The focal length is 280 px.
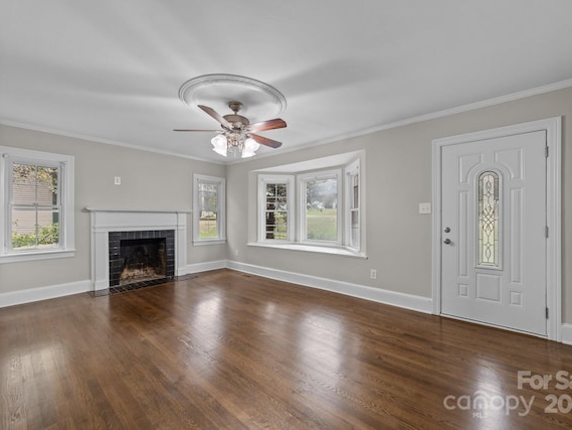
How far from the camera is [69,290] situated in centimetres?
425

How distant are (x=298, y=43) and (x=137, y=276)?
189 inches

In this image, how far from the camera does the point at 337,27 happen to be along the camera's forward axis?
6.02 ft

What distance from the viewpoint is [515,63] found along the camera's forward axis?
86.5 inches

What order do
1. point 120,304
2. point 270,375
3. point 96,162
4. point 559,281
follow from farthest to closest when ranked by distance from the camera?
point 96,162 → point 120,304 → point 559,281 → point 270,375

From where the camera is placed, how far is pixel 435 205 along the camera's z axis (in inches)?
127

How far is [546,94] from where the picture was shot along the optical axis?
8.42 feet

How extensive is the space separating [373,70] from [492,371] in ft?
8.31

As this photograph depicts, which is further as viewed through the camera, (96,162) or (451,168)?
(96,162)

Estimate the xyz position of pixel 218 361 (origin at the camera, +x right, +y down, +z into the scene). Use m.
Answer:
(-0.53, 1.17, 2.31)

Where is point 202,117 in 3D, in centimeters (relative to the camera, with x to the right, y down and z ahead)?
(-99, -117, 344)

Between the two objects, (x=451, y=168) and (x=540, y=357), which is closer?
(x=540, y=357)

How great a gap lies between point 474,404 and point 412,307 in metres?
1.75

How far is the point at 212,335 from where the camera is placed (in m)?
2.78

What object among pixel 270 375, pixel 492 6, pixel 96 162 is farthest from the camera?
pixel 96 162

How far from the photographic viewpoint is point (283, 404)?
177cm

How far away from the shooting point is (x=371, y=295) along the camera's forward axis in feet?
12.6

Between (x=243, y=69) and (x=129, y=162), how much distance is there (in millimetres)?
3361

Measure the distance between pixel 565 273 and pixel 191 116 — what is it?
4186mm

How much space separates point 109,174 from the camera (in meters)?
4.64

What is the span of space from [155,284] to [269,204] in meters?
2.50

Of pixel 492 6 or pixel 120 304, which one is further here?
pixel 120 304

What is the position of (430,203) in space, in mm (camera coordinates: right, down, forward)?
(1719, -131, 3275)
